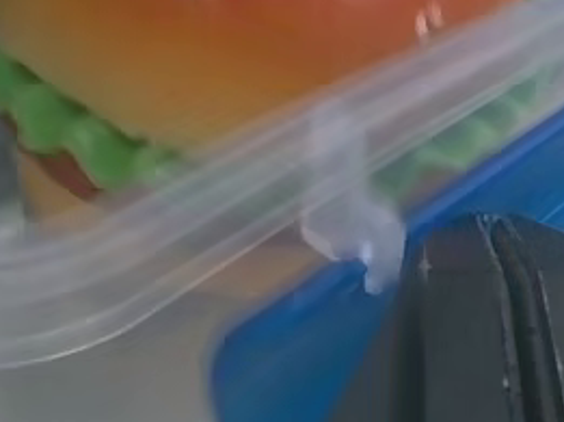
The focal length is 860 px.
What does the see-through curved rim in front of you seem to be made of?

It seems to be made of clear plastic.

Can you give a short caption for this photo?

A close-up of what looks like a burger with green frills behind a clear rim, with a blue object and a dark gripper part nearby.

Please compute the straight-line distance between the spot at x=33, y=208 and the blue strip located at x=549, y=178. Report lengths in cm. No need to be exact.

roughly 10 centimetres

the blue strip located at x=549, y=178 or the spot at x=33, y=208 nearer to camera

Looks like the blue strip located at x=549, y=178.

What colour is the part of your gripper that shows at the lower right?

It is dark grey or black.

